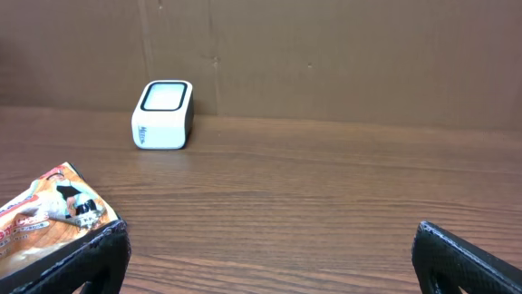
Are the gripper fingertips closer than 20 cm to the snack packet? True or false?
false

